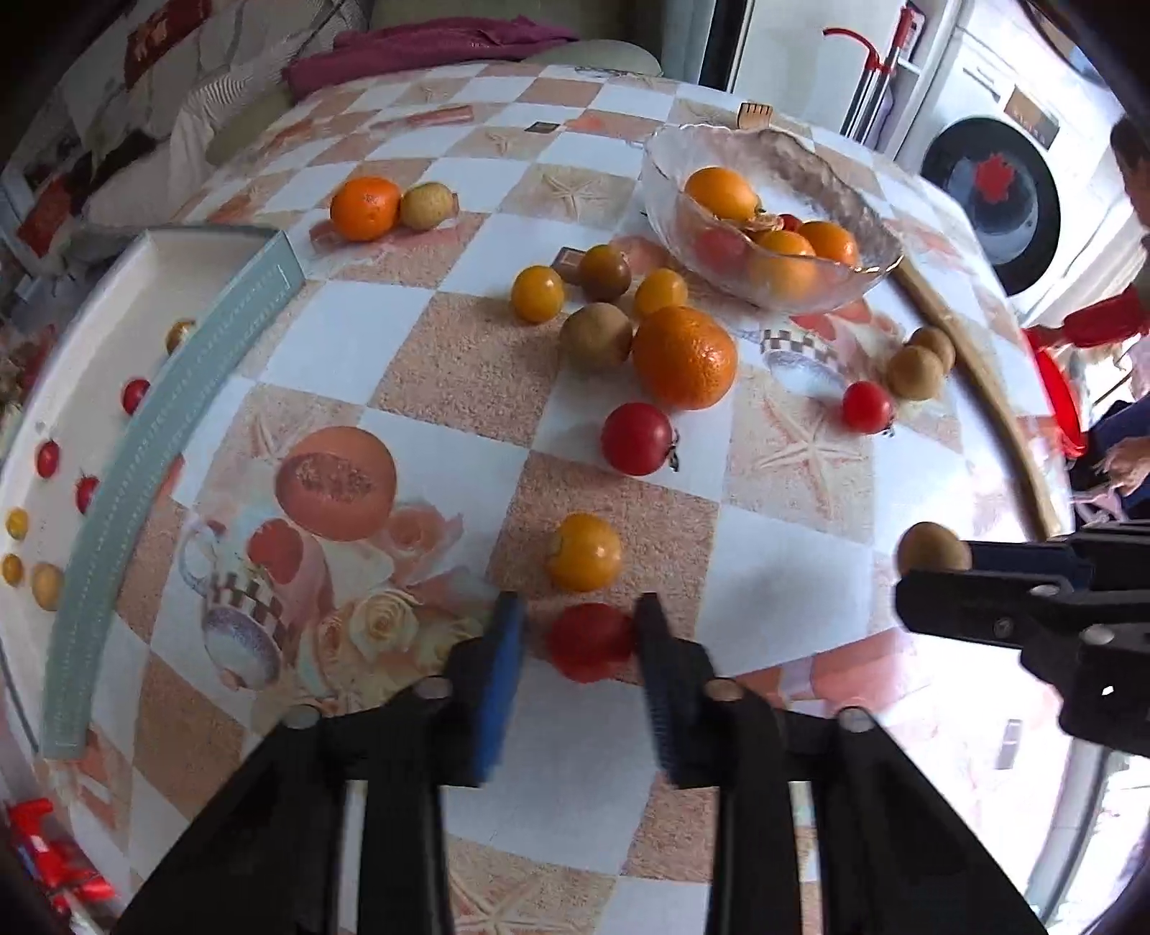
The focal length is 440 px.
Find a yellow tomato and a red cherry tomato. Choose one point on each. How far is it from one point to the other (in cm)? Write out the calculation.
Yellow tomato: pixel (584, 552), depth: about 11.8 cm
Red cherry tomato: pixel (591, 641), depth: about 11.2 cm
Difference across the image: about 2.3 cm
Depth difference = 11.8 - 11.2 = 0.6 cm
Straight-line distance = sqrt(difference across the image^2 + depth difference^2) = sqrt(2.3^2 + 0.6^2) = 2.4 cm
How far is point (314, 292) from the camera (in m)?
0.17
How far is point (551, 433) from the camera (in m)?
0.15
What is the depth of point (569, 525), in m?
0.12
